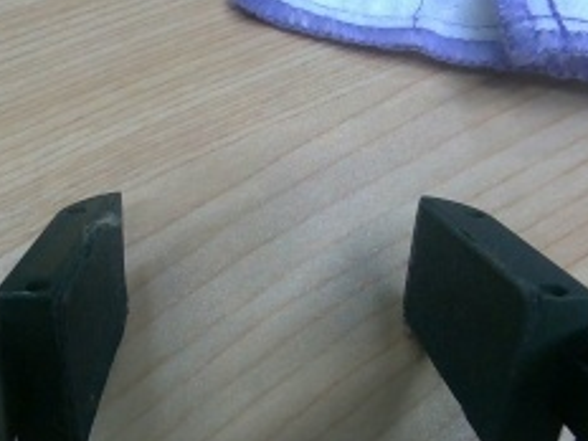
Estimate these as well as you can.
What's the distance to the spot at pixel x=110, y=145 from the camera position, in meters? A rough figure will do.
Approx. 0.12 meters
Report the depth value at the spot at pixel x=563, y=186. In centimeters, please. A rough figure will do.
Approx. 13 centimeters
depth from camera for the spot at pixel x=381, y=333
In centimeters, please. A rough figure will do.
Approx. 11 centimeters
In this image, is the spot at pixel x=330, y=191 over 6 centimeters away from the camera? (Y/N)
Y
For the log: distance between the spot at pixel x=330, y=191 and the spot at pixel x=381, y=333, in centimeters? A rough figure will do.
Approx. 3 centimeters
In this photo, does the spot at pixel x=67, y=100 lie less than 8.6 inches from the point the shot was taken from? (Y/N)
Y
